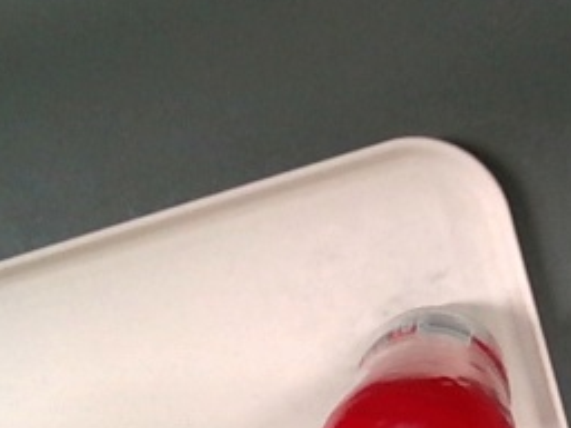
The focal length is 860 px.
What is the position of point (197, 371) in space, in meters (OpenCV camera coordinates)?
(-0.033, 0.060, 0.332)

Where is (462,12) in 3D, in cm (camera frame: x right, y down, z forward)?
(6.2, -7.0, 30.5)

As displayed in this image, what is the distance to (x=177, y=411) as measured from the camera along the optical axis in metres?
0.334

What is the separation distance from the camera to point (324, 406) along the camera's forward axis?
0.319 meters

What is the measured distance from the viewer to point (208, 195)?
331 mm

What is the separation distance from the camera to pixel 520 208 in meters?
0.300

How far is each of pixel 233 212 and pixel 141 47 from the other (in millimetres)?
68

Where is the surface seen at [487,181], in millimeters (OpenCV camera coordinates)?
(71, -12, 301)

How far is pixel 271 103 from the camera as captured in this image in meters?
0.324

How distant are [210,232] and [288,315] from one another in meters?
0.042

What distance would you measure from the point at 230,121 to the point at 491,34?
0.323 feet

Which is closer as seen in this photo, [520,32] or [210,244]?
[520,32]

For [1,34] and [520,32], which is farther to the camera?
[1,34]

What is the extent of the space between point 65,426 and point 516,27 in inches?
8.93

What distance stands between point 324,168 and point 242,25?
0.058m

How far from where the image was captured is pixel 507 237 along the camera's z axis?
11.77 inches

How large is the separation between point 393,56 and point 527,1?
5.0cm

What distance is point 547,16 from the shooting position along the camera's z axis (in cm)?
29.7

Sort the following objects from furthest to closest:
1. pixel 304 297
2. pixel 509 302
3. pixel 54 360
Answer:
1. pixel 54 360
2. pixel 304 297
3. pixel 509 302

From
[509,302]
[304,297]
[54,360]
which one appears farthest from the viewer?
[54,360]

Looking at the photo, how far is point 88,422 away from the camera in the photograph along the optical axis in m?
0.344

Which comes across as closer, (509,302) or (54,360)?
(509,302)

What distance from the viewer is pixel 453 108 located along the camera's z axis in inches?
12.07
